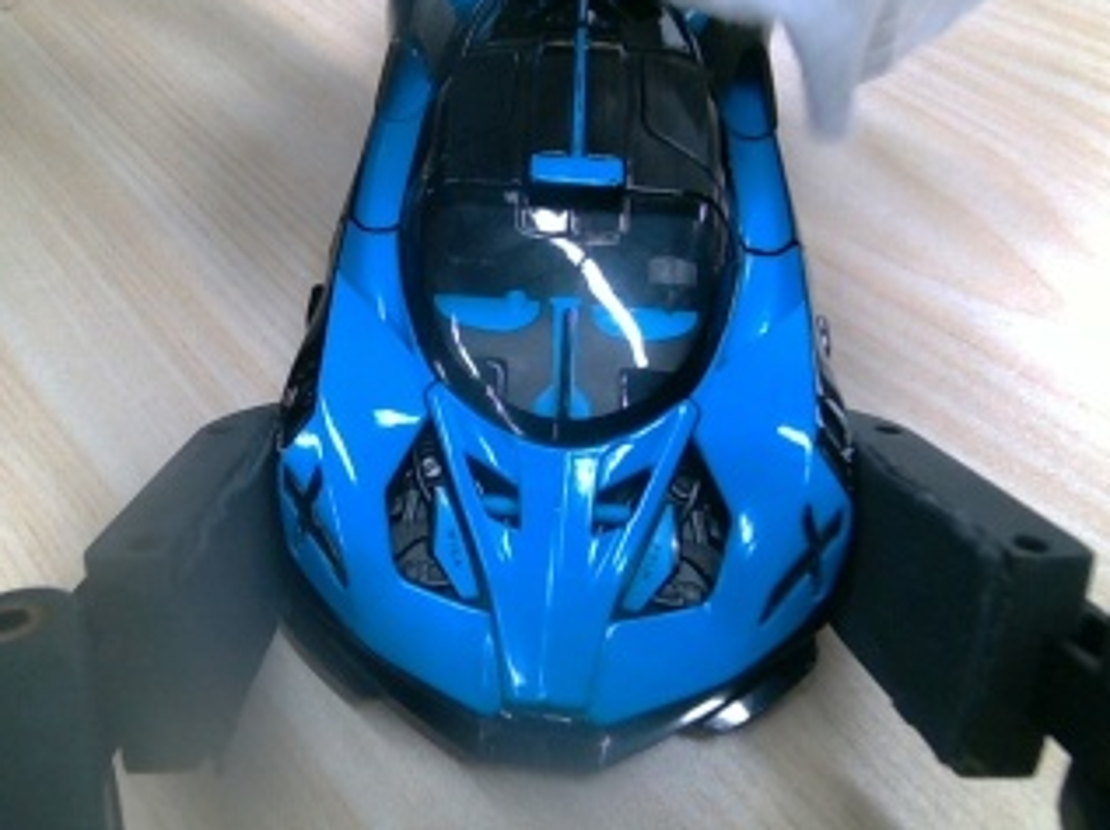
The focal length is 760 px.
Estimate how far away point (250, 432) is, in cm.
8.1
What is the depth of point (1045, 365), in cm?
12.0
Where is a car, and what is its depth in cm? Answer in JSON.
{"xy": [565, 464], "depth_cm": 8.8}
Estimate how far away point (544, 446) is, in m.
0.088
